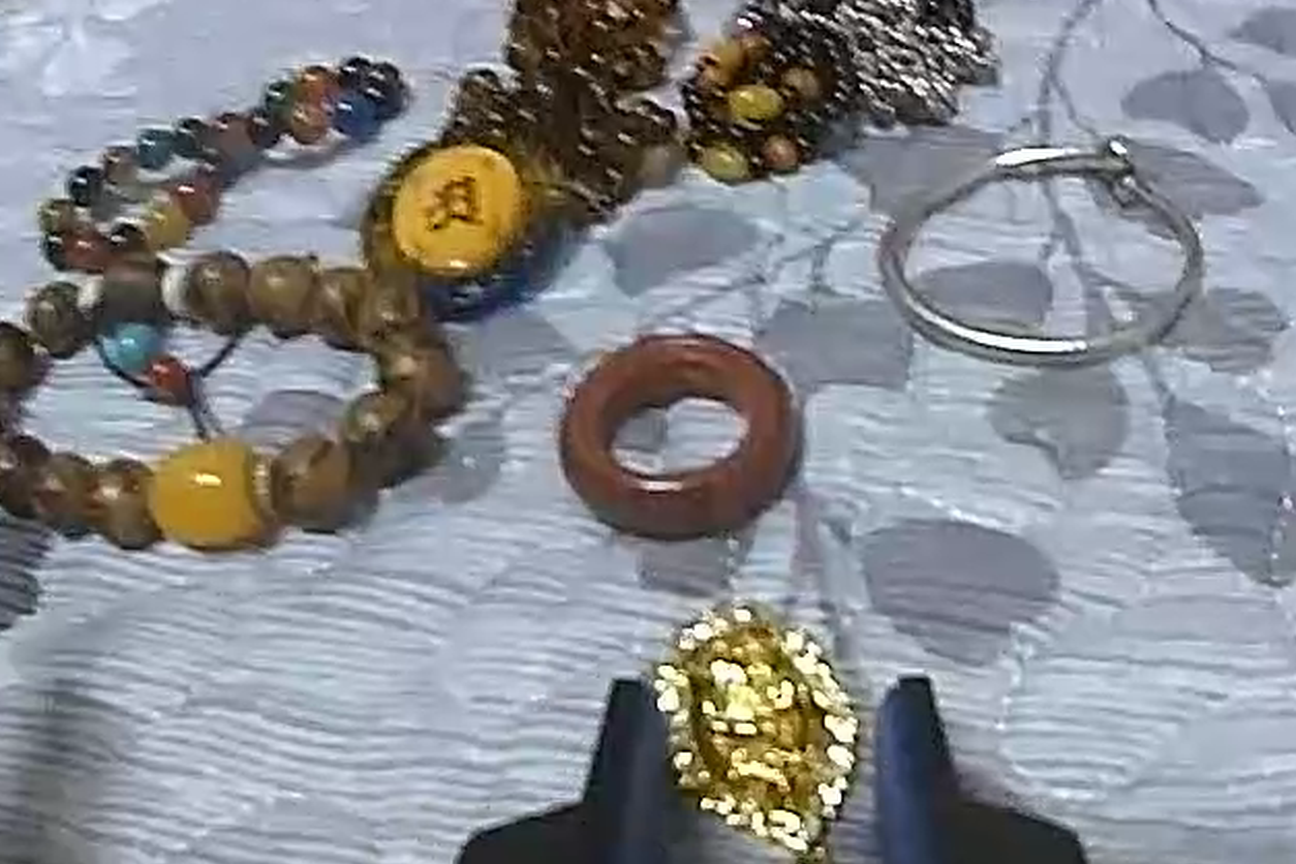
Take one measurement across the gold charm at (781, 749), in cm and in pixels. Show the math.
True span ≈ 1.9 cm
Edges: (712, 812), (846, 692)
Span in pixels = √((846 − 712)² + (812 − 692)²) = 180 px
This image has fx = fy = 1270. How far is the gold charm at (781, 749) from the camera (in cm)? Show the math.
Distance from the camera = focal length × true span ÷ span in pixels = 1270 × 1.9 ÷ 180 = 13.4 cm
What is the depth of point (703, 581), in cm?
14.6
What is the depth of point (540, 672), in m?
0.139
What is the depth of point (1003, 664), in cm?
13.5
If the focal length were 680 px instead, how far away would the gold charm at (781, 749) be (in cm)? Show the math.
Distance from the camera = focal length × true span ÷ span in pixels = 680 × 1.9 ÷ 180 = 7.2 cm
